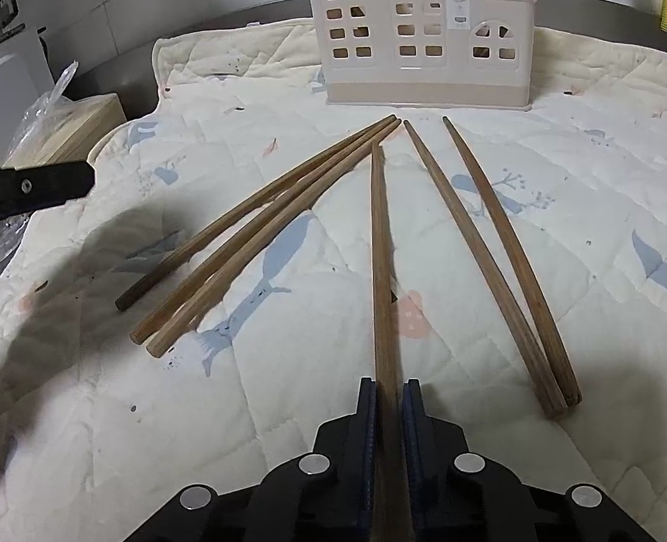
Estimate the camera's range to the holder at pixel (417, 40).
0.272 metres
Where along the depth axis is pixel (388, 271), counting from the camera?
0.167 metres
Quick one: depth of the sixth at pixel (383, 277)?
0.163 metres
Need to know the nearer one: pixel (342, 263) or pixel (266, 458).
Pixel (266, 458)
How far back from the lens is pixel (158, 49)?
0.428 metres
Tell me the distance from the viewpoint to pixel (464, 70).
0.279 metres
